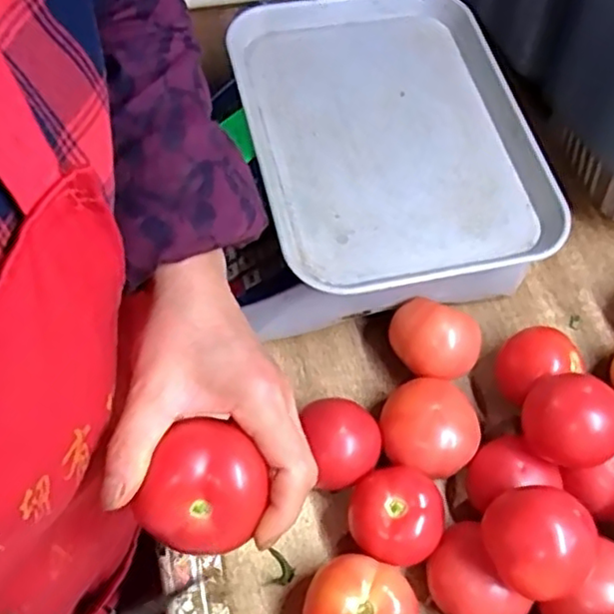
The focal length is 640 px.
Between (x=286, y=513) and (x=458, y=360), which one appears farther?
(x=458, y=360)

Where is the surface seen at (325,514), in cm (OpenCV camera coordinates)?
(1.4, 15.5, 47.6)

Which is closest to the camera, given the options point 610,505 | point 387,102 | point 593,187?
point 610,505

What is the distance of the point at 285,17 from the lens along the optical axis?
0.578 m

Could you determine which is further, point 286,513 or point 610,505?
point 610,505

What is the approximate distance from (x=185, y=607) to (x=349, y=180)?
32.8 cm

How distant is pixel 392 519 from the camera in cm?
42.7

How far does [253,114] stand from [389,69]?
13.2cm

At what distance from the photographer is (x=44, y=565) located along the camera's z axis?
333mm

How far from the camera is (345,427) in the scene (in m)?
0.451

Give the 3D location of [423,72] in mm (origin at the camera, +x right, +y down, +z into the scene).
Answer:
(99, -199, 560)

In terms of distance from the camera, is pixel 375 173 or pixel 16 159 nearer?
pixel 16 159

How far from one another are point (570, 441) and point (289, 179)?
275mm

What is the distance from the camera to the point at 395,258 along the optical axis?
1.530ft

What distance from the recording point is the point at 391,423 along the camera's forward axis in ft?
1.535

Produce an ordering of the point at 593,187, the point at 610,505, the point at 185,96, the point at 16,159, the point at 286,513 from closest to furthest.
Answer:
the point at 16,159 < the point at 286,513 < the point at 185,96 < the point at 610,505 < the point at 593,187

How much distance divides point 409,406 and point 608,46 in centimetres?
35.8

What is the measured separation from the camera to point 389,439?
0.467m

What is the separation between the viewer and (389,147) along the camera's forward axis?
0.518m

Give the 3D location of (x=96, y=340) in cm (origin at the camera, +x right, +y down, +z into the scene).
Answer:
(-9.3, 1.5, 28.2)

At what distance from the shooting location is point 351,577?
405mm

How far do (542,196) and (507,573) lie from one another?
0.275 m

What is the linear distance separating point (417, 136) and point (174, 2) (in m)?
0.231
